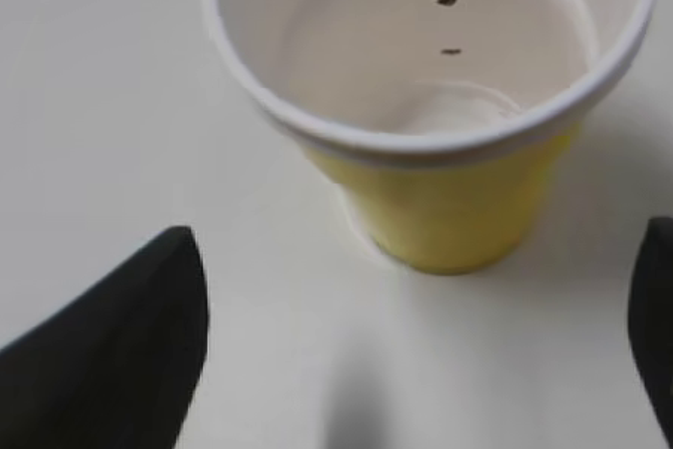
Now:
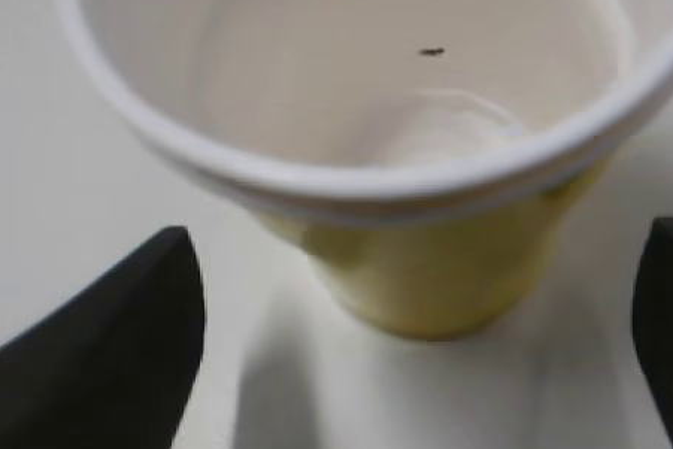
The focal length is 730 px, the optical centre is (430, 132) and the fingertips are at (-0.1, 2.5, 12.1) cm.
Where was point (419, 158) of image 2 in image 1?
[437, 132]
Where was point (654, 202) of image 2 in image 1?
[627, 168]
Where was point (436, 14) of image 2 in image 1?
[455, 23]
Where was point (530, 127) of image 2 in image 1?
[521, 105]
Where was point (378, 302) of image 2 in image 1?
[407, 239]
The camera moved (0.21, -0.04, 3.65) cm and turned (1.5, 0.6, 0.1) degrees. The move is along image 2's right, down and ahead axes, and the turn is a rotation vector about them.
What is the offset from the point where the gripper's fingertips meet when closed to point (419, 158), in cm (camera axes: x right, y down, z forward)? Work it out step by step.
Match in image 1: (437, 132)
Lens distortion: small
With the camera's turn undone = (437, 132) rotated by (-1.5, -0.6, -0.1) degrees = (429, 151)
Disparity in x = 429 - 419 = 10 px
Pixels from centre = 429 - 430 = -1 px
Depth = (focal length * move right - pixels from centre * move ahead) / disparity = (730 * 0.21 - (-1) * 3.65) / 10 = (153.3 - (-3.65)) / 10 = 156.95 / 10 = 15.7 cm
Right of the camera = (x - centre x) * depth / focal length = (419 - 430) * 15.7 / 730 = -0.2 cm
Down from the camera = (y - centre y) * depth / focal length = (158 - 132) * 15.7 / 730 = 0.6 cm
From the fingertips = (right, down, depth) - fingertips = (-0.2, 0.6, 15.7) - (-0.1, 2.5, 12.1) = (-0.1, -1.9, 3.6) cm
If I closed now, would that point be between the fingertips? no
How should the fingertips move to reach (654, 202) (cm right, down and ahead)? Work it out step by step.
Match in image 1: (627, 168)
Lens distortion: small
With the camera's turn undone = (627, 168) rotated by (-1.5, -0.6, -0.1) degrees = (619, 187)
Disparity in x = 619 - 654 = -35 px
Pixels from centre = 619 - 430 = 189 px
Depth = (focal length * move right - pixels from centre * move ahead) / disparity = (730 * 0.21 - 189 * 3.65) / (-35) = (153.3 - 689.85) / (-35) = -536.55 / (-35) = 15.3 cm
Right of the camera = (x - centre x) * depth / focal length = (654 - 430) * 15.3 / 730 = 4.7 cm
Down from the camera = (y - centre y) * depth / focal length = (202 - 132) * 15.3 / 730 = 1.5 cm
From the fingertips = (right, down, depth) - fingertips = (4.7, 1.5, 15.3) - (-0.1, 2.5, 12.1) = (4.8, -1.0, 3.2) cm
If I closed now, would that point be between the fingertips? no
